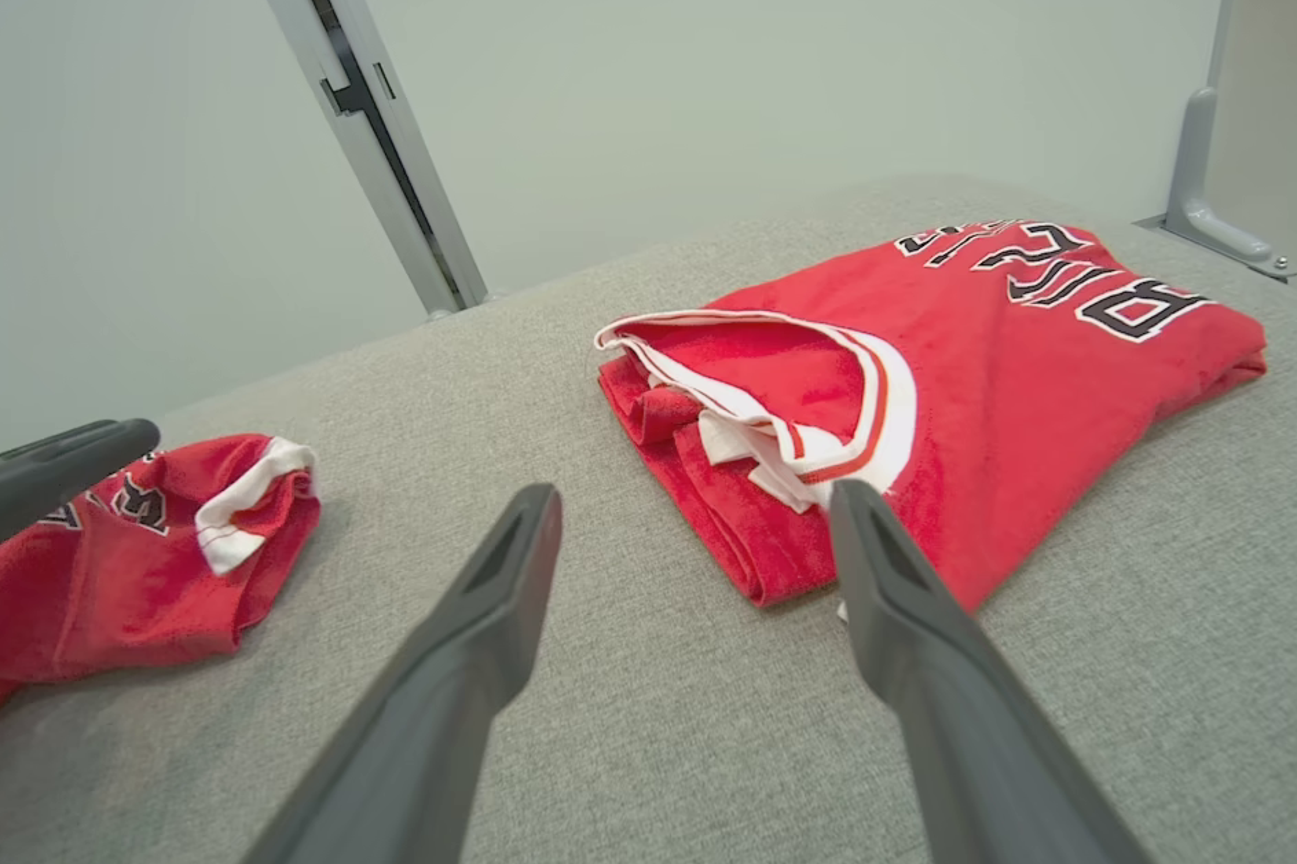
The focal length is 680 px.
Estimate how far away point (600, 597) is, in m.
0.230
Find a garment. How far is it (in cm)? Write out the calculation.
Location: (949, 369)
Edges: (674, 499), (1260, 328)
Apparent size = √((1260 - 674)² + (499 - 328)²) = 610 px
Real size ≈ 21.4 cm
Distance = focal length × real size / apparent size = 680 × 21.4 / 610 = 23.9 cm
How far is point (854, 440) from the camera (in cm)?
21.3
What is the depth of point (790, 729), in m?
0.187
